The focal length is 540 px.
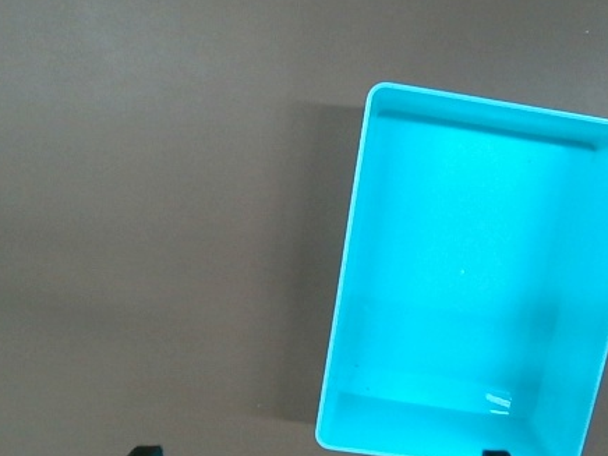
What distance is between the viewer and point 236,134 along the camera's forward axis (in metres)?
0.551

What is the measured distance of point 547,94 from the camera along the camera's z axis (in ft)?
1.680

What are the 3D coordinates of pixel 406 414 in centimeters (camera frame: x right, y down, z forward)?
(10.6, 19.3, 53.9)

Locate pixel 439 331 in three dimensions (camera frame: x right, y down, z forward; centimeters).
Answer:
(14.3, 10.9, 55.1)

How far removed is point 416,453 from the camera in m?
0.471

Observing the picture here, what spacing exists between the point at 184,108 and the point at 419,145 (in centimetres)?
23.3

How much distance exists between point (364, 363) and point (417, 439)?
101 millimetres

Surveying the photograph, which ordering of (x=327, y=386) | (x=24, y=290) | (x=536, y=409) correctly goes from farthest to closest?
(x=24, y=290) > (x=536, y=409) > (x=327, y=386)

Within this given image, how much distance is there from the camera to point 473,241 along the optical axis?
53.6 centimetres

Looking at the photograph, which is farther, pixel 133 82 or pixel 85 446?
pixel 85 446

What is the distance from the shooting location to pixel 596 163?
1.654 ft

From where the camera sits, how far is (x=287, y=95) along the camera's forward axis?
1.774ft

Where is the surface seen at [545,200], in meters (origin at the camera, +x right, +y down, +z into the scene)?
(0.243, -0.029, 0.523)

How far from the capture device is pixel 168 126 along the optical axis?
55.8 centimetres

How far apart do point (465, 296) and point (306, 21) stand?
31.4 cm

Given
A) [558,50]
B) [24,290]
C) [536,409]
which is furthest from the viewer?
[24,290]

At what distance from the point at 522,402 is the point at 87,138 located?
0.527 m

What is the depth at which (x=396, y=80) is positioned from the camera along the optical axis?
0.527 m

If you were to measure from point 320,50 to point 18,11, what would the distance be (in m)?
0.291

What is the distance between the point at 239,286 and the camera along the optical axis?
569mm

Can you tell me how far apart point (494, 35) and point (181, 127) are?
31.7 centimetres

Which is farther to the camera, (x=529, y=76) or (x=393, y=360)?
(x=393, y=360)

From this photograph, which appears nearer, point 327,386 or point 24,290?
point 327,386
